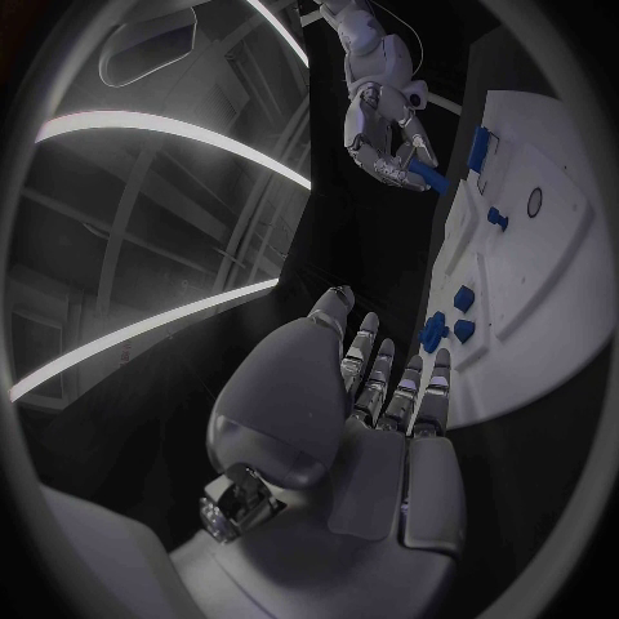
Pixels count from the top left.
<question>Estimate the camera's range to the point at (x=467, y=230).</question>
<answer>That's 13.2 centimetres.</answer>
